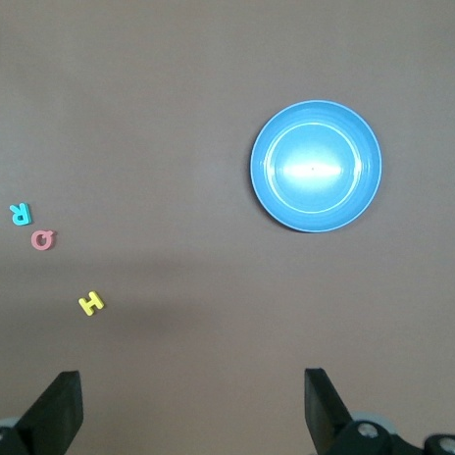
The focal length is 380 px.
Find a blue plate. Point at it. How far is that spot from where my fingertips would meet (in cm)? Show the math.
Where the fingertips would meet: pixel (193, 375), depth: about 16.4 cm
Blue plate: pixel (316, 152), depth: about 58.4 cm
Ahead = object depth - fingertip depth = 58.4 - 16.4 = 42.0 cm
Right of the fingertips: about 16.1 cm
Down from the fingertips: about -19.0 cm
Distance = sqrt(ahead^2 + right^2 + down^2) = sqrt(42.0^2 + 16.1^2 + (-19.0)^2) = 48.8 cm
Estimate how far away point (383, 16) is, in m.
0.57
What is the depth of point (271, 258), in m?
0.60
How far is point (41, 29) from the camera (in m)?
0.59
